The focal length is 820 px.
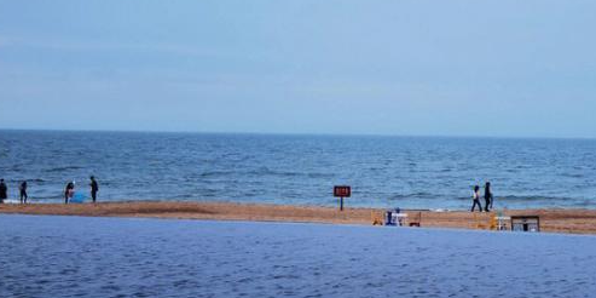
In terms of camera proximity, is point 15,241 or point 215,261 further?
point 15,241

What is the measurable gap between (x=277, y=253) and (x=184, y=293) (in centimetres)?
919

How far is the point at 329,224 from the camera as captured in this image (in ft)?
142

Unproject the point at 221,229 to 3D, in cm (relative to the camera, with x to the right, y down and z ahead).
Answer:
(-364, 390, 4046)

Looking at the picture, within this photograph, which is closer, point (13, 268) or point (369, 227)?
point (13, 268)

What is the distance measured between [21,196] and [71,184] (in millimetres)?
3639

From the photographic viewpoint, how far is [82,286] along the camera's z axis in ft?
74.9

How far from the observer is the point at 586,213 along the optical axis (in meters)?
49.4

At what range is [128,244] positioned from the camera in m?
33.7

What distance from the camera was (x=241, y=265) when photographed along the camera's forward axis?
89.0ft

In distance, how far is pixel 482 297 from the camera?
2145cm

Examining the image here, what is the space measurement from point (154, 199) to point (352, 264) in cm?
4455

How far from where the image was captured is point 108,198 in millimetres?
71770

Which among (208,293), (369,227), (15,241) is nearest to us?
(208,293)

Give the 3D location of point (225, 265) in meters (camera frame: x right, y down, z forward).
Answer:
(-2.32, 3.79, 27.07)

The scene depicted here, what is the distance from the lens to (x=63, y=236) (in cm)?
3633

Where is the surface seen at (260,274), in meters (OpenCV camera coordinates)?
(-1.11, 3.80, 25.26)

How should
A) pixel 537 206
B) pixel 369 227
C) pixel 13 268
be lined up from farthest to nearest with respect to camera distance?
pixel 537 206 → pixel 369 227 → pixel 13 268

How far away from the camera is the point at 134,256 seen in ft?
97.2

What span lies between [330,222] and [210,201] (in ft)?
63.6

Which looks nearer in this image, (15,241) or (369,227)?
(15,241)

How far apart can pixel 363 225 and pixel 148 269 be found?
18646mm

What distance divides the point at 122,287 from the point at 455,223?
2649 centimetres
